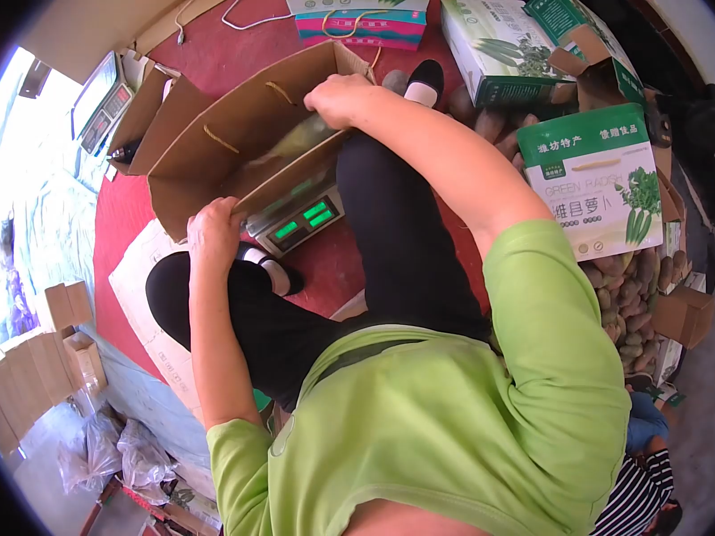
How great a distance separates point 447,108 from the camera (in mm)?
615

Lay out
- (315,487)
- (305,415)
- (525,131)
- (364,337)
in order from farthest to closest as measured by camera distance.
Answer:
(525,131) → (364,337) → (305,415) → (315,487)

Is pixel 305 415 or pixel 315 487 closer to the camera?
pixel 315 487

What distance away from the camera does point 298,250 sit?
28.86 inches

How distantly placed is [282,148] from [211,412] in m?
0.425

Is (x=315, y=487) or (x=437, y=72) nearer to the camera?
(x=315, y=487)

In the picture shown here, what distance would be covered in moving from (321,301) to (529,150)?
64.3 cm

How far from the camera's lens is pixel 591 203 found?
432 millimetres

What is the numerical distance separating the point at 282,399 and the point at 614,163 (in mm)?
810

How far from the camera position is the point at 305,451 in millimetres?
211

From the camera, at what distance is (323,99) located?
28.0 centimetres

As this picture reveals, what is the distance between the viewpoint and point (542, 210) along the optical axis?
176 mm

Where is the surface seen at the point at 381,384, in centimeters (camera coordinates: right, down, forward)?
(2.3, 12.2, 26.9)

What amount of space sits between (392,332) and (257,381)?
0.256 meters

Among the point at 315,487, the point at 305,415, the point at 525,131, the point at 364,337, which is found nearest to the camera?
the point at 315,487

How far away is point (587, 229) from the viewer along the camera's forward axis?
18.18 inches

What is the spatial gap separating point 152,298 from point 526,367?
437 millimetres

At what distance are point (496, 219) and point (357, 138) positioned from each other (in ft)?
0.578

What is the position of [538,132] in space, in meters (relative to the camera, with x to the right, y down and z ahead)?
(0.387, -0.298, 0.445)

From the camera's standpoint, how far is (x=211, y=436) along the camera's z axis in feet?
0.793

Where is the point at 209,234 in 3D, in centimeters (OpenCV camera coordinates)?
(-17.8, -3.9, 29.3)

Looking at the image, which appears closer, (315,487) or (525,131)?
(315,487)

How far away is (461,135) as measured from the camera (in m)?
0.201
